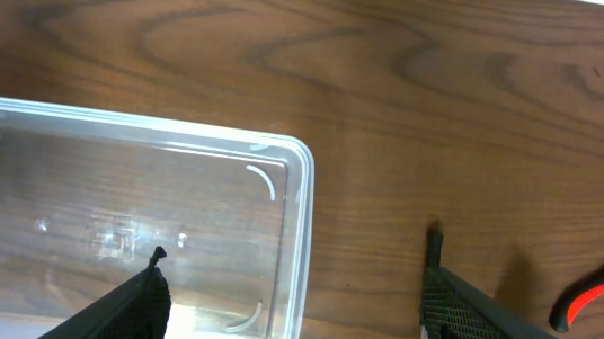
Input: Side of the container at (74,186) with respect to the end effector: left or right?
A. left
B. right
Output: A
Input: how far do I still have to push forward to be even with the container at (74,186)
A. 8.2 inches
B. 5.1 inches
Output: A
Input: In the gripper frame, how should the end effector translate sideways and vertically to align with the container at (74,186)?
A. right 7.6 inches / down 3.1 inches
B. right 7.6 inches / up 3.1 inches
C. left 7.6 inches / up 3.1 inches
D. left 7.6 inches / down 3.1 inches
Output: D
